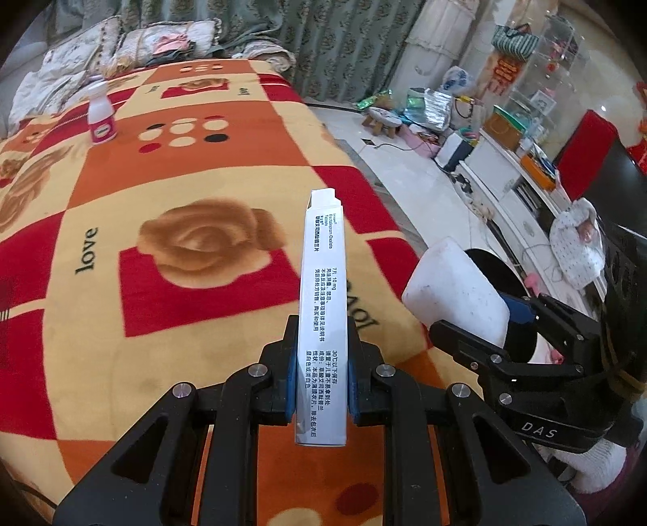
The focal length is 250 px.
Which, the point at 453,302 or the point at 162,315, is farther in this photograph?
the point at 162,315

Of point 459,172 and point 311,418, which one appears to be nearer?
point 311,418

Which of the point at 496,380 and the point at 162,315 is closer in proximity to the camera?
the point at 496,380

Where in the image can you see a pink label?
(103, 129)

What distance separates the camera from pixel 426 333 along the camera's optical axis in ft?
0.69

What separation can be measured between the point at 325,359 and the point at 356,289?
13.6cm

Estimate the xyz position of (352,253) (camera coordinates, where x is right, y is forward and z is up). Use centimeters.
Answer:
(3.2, 24.7, 1.2)

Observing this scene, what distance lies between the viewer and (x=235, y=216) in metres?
0.24

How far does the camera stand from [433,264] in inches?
5.46

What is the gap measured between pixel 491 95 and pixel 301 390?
2344 mm

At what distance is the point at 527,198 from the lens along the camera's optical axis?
3.689 ft

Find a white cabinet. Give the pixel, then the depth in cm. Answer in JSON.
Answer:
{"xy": [510, 170], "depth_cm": 115.7}

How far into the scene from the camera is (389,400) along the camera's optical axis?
0.07 metres

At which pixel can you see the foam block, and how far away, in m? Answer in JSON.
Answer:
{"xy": [453, 291], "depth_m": 0.133}

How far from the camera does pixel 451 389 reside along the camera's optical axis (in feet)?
0.22

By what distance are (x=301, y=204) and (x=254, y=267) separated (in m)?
0.10

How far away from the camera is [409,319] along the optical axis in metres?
0.22

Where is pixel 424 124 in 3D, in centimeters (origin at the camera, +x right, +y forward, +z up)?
(81.7, 161.5, 109.8)

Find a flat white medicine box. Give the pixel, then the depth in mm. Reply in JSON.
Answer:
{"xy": [324, 291], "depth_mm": 105}

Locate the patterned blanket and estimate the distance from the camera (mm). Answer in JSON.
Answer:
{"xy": [170, 194], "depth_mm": 230}

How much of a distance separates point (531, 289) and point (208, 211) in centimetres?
167.5

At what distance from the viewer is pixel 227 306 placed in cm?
18.4
